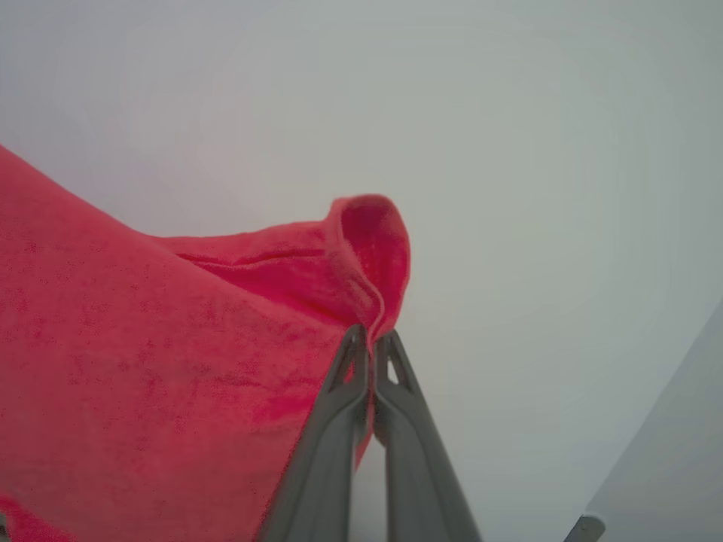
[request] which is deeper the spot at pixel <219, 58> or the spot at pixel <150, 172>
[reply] the spot at pixel <150, 172>
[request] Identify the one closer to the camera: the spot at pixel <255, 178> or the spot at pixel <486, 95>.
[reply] the spot at pixel <486, 95>
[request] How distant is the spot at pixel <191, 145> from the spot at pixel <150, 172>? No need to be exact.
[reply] roughly 0.03 m
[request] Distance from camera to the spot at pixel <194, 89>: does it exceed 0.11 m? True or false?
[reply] true
